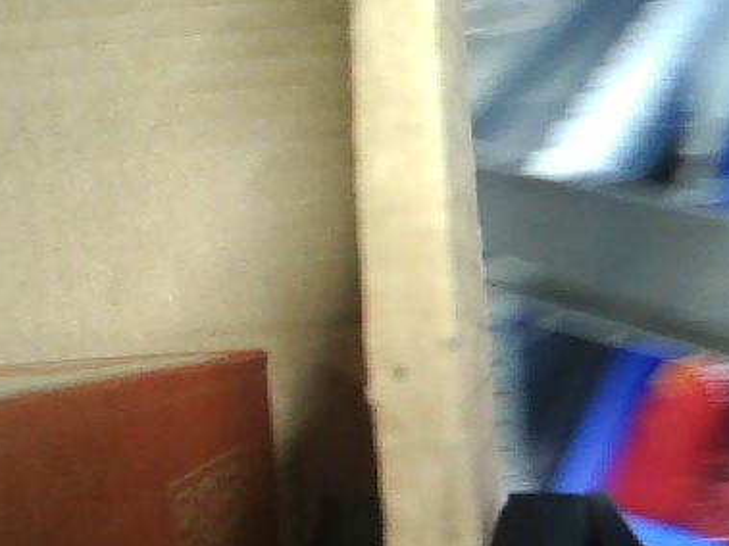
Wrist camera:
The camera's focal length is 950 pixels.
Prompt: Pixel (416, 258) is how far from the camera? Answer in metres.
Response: 0.073 m

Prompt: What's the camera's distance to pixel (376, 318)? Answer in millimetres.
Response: 73 mm

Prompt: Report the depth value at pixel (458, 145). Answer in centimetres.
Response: 8.1 cm

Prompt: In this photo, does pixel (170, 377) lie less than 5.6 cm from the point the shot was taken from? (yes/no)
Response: No

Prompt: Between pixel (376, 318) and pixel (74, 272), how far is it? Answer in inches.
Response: 8.0 in

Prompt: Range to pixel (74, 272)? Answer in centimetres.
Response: 26.1 cm

